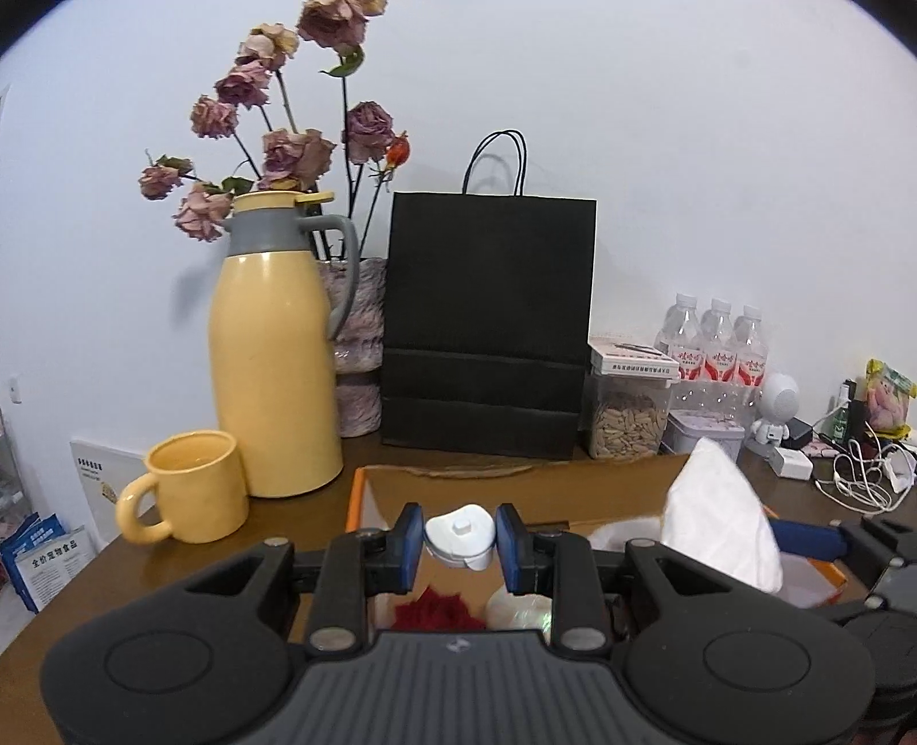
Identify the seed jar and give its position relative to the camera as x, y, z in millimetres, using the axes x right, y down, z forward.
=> (210, 0, 507)
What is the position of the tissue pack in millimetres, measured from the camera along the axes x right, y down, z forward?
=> (123, 52, 171)
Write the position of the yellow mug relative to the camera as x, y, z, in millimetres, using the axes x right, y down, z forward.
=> (-229, 63, 309)
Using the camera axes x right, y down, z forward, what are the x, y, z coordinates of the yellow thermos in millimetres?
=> (-175, -44, 376)
